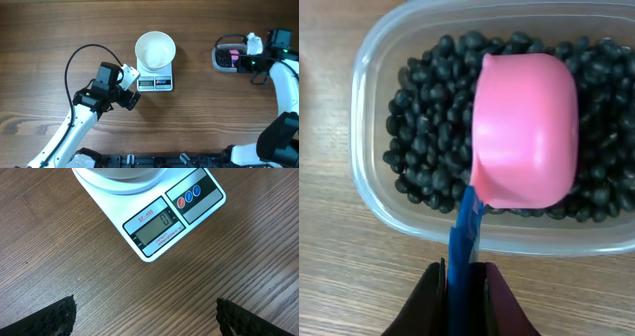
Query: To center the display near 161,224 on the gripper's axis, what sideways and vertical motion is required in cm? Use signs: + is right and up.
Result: [1.6, 1.7]
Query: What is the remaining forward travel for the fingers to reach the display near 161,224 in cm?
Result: 12.7
